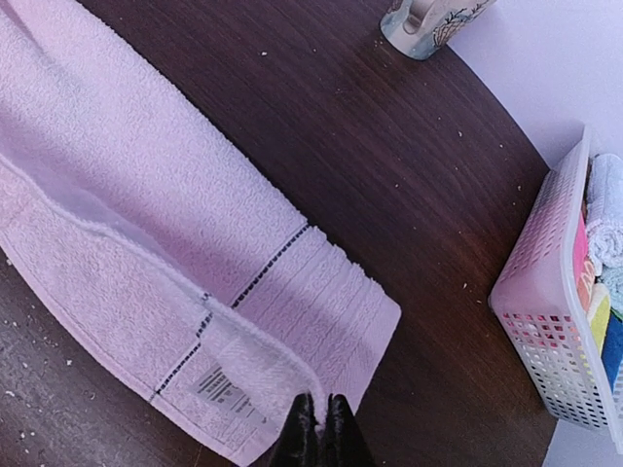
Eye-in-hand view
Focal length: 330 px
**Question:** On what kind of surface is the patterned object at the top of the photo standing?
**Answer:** A dark wooden surface

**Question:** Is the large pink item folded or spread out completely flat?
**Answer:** The large pink item is folded over on itself.

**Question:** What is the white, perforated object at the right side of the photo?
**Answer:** A plastic basket

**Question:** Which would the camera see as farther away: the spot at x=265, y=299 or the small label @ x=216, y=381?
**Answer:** The spot at x=265, y=299.

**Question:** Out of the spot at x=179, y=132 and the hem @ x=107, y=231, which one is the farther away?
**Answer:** The spot at x=179, y=132.

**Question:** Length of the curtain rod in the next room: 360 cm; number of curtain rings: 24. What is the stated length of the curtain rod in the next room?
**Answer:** 360 cm

